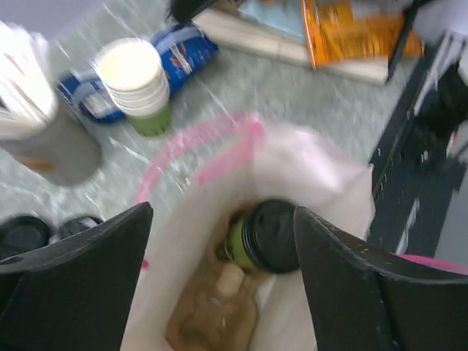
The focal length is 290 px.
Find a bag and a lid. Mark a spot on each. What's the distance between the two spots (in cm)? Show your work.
Bag: at (285, 161), depth ≈ 28.2 cm
Lid: at (268, 235), depth ≈ 30.5 cm
Offset across the image ≈ 7.9 cm
Depth offset = 30.5 - 28.2 = 2.3 cm
Distance = sqrt(offset across the image^2 + depth offset^2) = sqrt(7.9^2 + 2.3^2) = 8.2 cm
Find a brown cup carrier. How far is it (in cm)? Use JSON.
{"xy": [236, 338], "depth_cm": 37.8}
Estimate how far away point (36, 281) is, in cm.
6.5
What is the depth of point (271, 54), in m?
0.62
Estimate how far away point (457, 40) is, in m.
0.67
